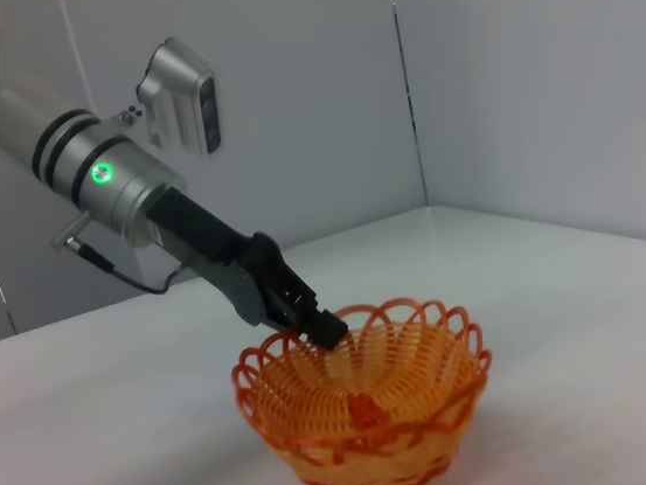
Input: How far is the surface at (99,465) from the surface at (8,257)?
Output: roughly 31 inches
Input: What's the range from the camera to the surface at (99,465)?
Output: roughly 18 inches
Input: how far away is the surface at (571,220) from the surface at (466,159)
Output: roughly 7 inches
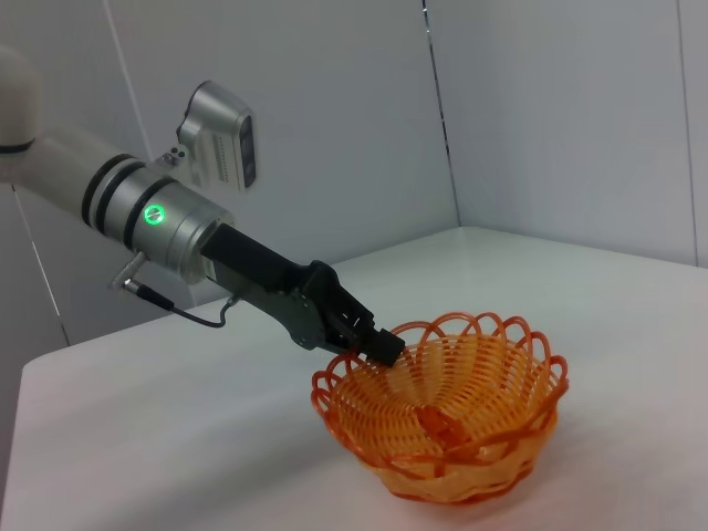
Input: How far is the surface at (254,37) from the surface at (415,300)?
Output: roughly 16 inches
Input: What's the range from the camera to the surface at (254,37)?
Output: roughly 33 inches
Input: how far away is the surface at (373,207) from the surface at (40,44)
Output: roughly 21 inches
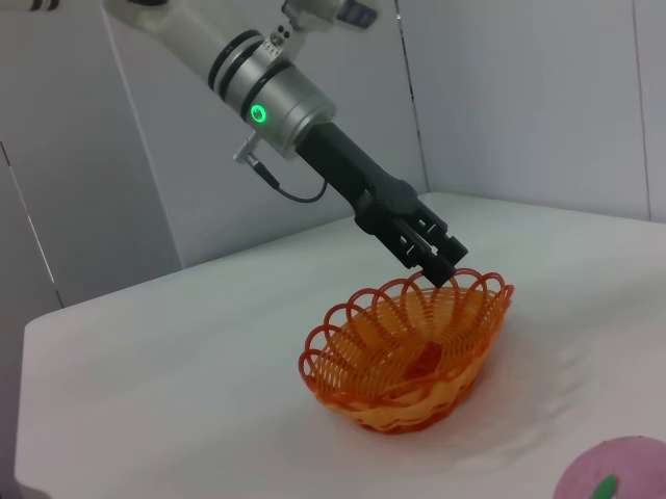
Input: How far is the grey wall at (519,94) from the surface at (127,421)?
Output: roughly 22 inches
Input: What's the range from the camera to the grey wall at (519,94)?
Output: roughly 30 inches
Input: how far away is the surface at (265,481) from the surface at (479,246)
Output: roughly 15 inches
